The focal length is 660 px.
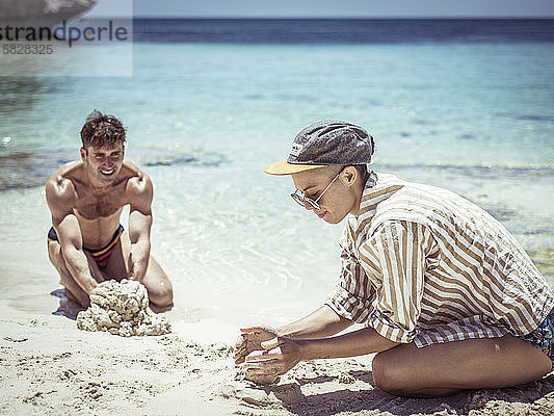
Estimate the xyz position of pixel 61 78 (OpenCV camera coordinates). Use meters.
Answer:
(-5.84, -3.51, 17.91)

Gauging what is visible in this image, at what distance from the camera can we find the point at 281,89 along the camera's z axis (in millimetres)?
15774

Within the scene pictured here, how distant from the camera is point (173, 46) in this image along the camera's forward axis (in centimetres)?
3225

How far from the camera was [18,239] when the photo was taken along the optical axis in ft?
17.9

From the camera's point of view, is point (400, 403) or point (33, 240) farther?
point (33, 240)

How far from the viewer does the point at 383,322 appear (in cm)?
246

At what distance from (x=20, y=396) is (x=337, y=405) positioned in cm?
126

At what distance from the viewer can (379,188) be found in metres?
2.51

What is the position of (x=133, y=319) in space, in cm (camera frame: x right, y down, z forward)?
(-78, 61, 358)

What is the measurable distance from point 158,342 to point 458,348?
1565 millimetres

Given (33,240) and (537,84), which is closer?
(33,240)

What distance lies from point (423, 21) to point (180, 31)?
126 feet

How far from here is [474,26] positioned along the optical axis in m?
56.3

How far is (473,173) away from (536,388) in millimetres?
5597

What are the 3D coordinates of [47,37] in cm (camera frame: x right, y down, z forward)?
(-1283, -949, 3688)

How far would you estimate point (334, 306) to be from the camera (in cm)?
292

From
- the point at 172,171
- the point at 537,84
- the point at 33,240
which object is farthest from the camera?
the point at 537,84

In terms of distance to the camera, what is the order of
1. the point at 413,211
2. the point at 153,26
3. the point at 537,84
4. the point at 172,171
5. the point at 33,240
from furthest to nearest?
the point at 153,26 → the point at 537,84 → the point at 172,171 → the point at 33,240 → the point at 413,211

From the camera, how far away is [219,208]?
256 inches

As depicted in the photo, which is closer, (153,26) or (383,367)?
(383,367)

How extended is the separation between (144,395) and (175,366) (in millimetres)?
339

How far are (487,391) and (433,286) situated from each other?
523mm

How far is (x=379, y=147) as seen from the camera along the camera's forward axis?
9.67 meters
